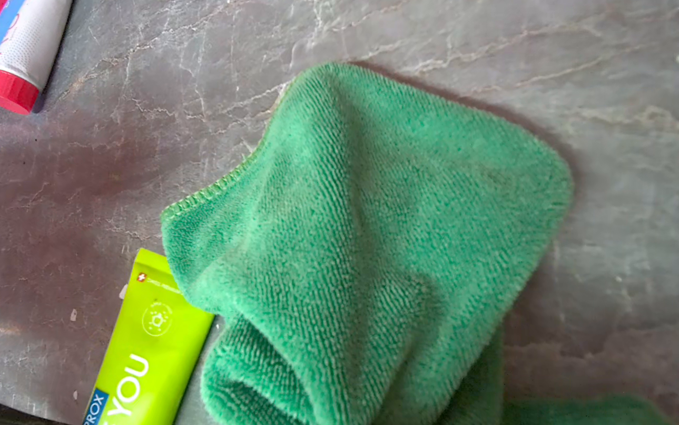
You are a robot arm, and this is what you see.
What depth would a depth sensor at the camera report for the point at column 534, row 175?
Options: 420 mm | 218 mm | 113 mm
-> 113 mm
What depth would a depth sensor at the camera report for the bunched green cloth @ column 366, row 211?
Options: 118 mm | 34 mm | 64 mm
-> 118 mm
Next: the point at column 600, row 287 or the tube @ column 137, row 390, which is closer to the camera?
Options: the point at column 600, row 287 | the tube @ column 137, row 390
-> the point at column 600, row 287
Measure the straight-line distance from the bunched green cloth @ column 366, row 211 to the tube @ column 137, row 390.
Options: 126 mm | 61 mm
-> 126 mm
